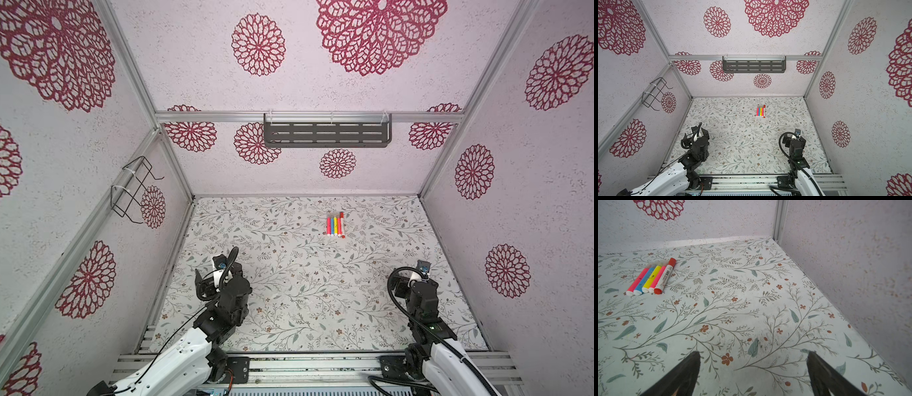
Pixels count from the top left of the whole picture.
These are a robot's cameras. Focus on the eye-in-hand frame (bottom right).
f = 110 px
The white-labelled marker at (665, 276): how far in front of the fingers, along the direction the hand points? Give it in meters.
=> 0.236 meters
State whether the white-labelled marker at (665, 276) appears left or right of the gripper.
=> left
